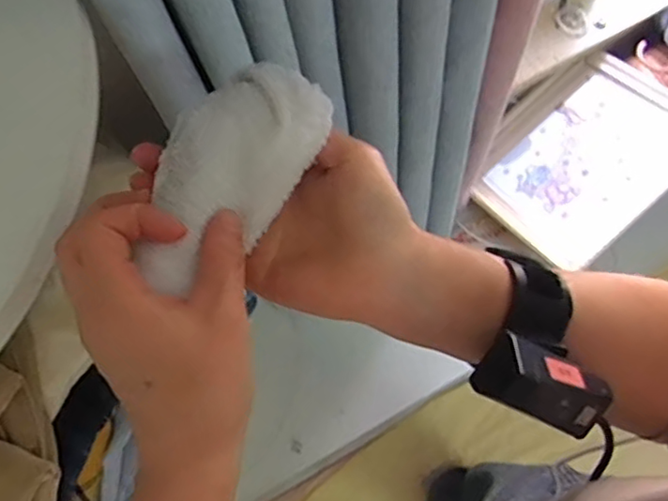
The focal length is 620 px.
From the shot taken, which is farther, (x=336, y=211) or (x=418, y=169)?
(x=418, y=169)

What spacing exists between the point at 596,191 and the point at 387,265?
83.4 cm

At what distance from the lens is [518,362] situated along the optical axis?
277 mm

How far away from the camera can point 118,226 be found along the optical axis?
0.895 ft

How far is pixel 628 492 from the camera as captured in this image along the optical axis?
0.926 ft

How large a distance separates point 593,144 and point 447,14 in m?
0.627

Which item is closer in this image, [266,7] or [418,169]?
[266,7]

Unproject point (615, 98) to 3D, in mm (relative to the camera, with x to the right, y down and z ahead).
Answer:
(497, -269, 1064)

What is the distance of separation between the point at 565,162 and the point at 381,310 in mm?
861

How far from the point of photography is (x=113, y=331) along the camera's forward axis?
0.855ft

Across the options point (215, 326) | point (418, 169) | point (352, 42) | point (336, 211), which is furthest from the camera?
point (418, 169)

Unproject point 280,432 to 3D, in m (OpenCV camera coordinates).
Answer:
(-0.088, 0.299, 1.021)

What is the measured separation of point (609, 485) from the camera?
0.979 ft

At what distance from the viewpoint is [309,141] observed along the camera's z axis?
308 millimetres

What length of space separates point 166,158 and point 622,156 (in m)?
0.901

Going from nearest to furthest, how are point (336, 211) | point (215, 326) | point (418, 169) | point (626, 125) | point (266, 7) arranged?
point (215, 326) → point (336, 211) → point (266, 7) → point (418, 169) → point (626, 125)

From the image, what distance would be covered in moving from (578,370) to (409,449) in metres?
1.009

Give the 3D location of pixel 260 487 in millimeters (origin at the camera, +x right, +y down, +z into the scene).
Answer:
(-122, 393, 1030)

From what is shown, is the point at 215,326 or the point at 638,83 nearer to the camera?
the point at 215,326

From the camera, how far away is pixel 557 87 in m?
1.124

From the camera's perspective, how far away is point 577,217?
39.89 inches

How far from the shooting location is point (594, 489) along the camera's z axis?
301 millimetres

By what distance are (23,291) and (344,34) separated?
327 mm
